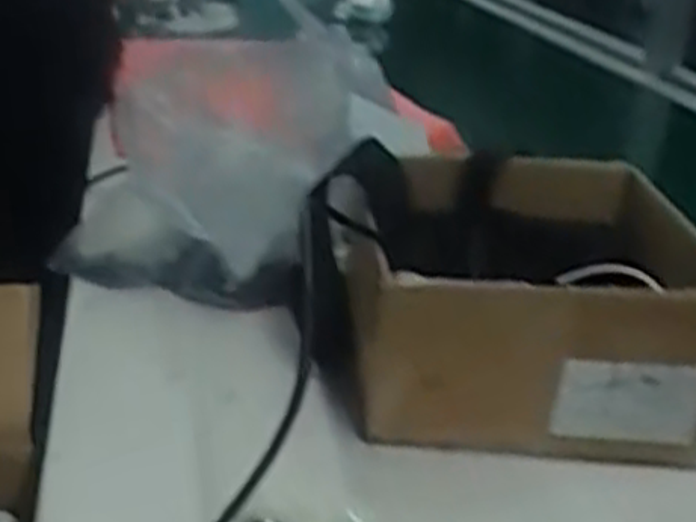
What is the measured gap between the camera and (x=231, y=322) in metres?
0.670

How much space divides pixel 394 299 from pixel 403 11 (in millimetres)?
1496

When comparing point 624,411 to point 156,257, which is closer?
point 624,411

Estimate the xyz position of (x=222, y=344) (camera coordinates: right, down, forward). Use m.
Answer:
(-0.081, 0.054, 0.629)

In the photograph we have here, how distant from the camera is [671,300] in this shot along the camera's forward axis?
20.26 inches

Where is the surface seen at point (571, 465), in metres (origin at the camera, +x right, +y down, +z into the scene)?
(0.120, 0.112, 0.557)

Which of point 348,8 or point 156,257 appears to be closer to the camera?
point 156,257

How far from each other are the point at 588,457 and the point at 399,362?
0.121m

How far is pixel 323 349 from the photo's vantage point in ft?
2.048

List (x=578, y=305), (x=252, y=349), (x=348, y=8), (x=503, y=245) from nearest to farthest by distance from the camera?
(x=578, y=305), (x=252, y=349), (x=503, y=245), (x=348, y=8)

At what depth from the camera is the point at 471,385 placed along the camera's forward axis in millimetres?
534

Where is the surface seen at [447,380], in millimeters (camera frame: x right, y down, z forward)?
(51, 64, 531)

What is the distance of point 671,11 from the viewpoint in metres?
1.660

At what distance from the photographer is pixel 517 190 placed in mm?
682

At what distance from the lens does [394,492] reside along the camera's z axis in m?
0.542

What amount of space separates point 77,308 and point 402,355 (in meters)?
0.254

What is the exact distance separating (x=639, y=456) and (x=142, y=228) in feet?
1.228

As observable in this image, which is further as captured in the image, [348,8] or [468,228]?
[348,8]

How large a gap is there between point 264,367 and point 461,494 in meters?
0.142

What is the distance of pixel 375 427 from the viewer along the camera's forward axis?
54.6cm

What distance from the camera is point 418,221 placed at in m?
0.670

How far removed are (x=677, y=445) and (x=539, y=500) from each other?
0.254ft

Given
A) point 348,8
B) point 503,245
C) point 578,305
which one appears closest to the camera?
point 578,305
